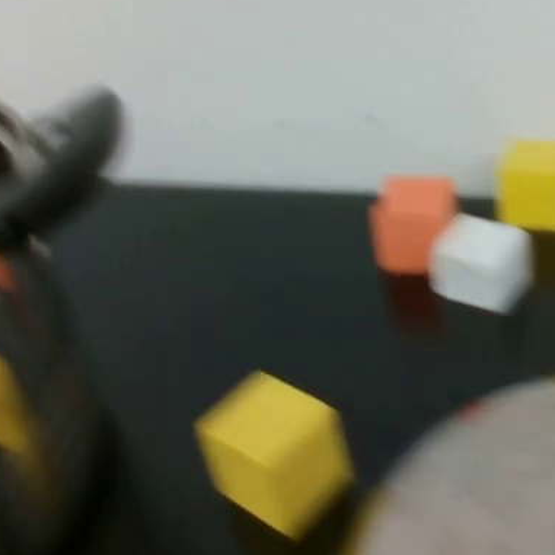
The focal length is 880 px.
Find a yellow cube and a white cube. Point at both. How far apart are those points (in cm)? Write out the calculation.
Yellow cube: at (271, 440), depth ≈ 31.0 cm
White cube: at (481, 258), depth ≈ 41.1 cm
Gap in the image plane ≈ 10.8 cm
Depth gap = 41.1 − 31.0 = 10.1 cm
Distance = √(gap in the image plane² + depth gap²) = √(10.8² + 10.1²) = 14.8 cm
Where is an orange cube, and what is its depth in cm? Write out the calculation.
Position in the image: (417, 207)
Edges: (413, 178), (413, 273)
Span in the image = 273 − 178 = 95 px
Real span ≈ 4.9 cm
Distance = focal length × real span ÷ span in the image = 880 × 4.9 ÷ 95 = 45.4 cm
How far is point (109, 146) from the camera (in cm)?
26.6
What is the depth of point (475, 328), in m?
0.409
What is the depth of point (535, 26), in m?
0.453
